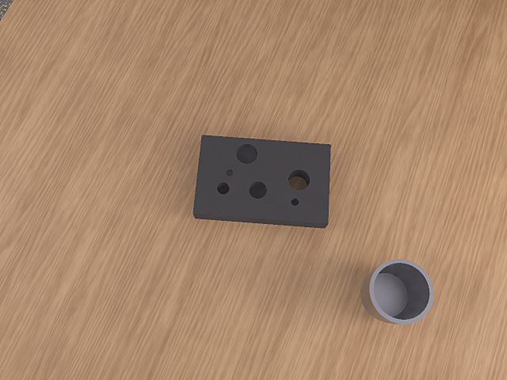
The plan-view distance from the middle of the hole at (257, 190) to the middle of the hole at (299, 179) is 5.3 cm.
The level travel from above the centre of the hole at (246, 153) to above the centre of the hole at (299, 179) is 7.3 cm.
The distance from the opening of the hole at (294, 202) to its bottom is 0.7 cm.
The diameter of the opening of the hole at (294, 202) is 0.9 cm.
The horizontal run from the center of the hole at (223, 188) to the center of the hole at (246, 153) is 5.4 cm.
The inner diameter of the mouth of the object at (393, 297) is 6.1 cm.
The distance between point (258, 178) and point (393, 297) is 21.8 cm.
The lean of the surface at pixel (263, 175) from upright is 90 deg.
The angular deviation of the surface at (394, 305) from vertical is 90 deg.
